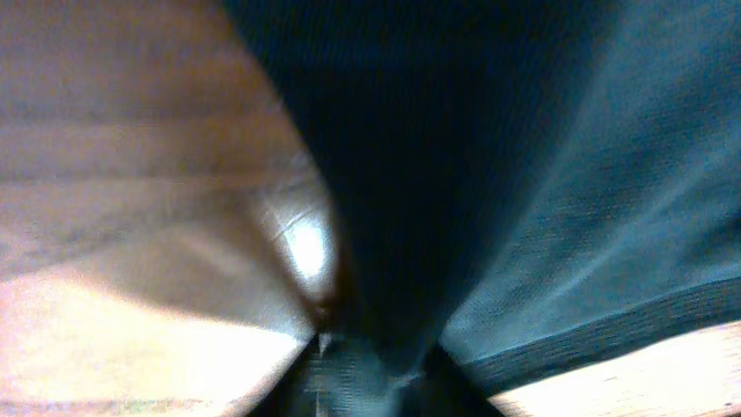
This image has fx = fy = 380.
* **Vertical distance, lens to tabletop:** 5.9 centimetres.
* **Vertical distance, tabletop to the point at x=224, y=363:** 0.0 centimetres.
